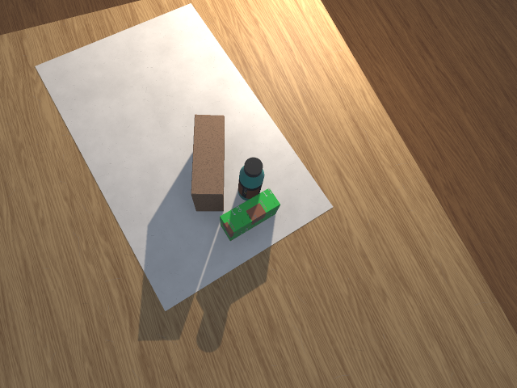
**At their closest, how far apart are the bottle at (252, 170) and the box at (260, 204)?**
0.9 centimeters

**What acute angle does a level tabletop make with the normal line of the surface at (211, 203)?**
0 degrees

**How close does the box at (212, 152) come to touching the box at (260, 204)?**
1.9 centimeters

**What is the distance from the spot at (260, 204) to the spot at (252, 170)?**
7.3 centimeters

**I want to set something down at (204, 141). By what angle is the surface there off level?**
0 degrees

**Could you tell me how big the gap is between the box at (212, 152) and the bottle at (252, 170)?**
2.7 centimeters

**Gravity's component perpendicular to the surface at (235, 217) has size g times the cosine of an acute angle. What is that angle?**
0 degrees

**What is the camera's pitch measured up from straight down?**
19 degrees

